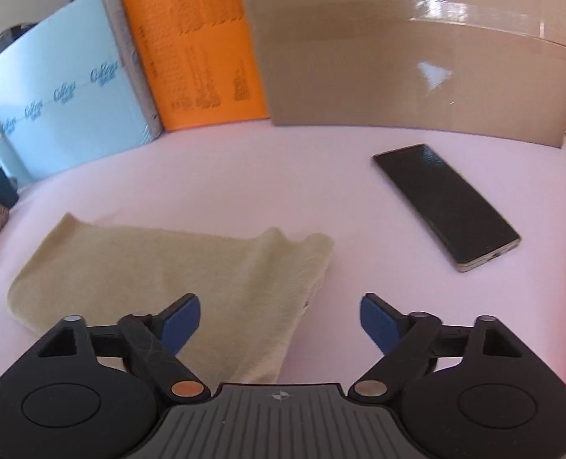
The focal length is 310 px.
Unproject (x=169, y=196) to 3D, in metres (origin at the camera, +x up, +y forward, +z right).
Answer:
(0.035, 0.318, -0.122)

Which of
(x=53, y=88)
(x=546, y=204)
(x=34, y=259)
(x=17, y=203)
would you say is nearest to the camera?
(x=546, y=204)

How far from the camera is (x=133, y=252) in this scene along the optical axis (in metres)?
0.26

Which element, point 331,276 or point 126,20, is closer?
point 331,276

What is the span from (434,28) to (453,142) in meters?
0.13

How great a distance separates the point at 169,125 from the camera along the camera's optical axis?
1.551 feet

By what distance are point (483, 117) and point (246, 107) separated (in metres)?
0.33

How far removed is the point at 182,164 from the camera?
36.8 centimetres

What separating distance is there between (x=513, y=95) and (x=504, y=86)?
16 millimetres

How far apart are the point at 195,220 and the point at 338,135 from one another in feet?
0.63

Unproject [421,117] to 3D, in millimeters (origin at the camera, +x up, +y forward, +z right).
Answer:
(137, 337, 170)

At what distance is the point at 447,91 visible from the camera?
0.988 ft

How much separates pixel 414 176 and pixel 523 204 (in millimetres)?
111

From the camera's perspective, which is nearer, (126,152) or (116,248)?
(116,248)

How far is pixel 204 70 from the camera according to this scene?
15.82 inches

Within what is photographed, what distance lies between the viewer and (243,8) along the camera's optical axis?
1.074ft

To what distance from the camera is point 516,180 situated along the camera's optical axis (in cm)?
24.3

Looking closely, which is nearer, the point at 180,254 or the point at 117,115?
the point at 180,254

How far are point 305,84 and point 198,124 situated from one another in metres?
0.19

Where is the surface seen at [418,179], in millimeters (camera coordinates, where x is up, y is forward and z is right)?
(45, 258, 121)

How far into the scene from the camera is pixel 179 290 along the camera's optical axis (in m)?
0.22

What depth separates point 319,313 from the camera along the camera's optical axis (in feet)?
0.61

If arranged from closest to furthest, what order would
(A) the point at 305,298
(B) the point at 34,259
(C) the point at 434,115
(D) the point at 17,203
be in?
(A) the point at 305,298, (B) the point at 34,259, (C) the point at 434,115, (D) the point at 17,203
